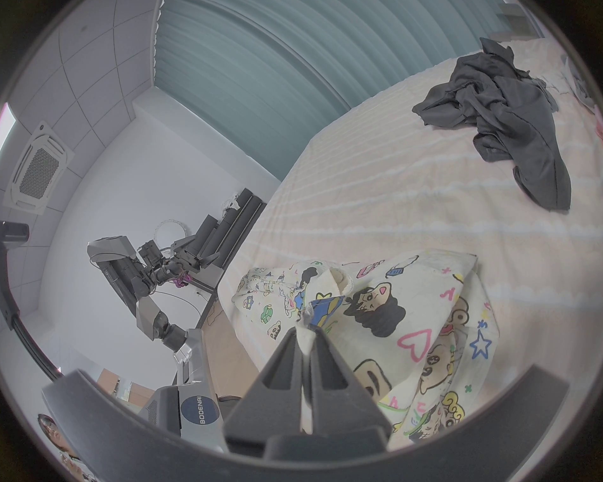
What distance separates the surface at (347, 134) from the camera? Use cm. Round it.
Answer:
69 cm.
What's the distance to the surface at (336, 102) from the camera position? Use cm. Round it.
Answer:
118 cm.
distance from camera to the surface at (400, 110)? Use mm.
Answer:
444 mm.
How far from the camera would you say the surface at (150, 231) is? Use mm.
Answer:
1807 mm.
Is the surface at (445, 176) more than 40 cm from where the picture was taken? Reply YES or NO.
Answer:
NO.
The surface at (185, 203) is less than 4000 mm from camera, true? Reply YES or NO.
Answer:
YES.
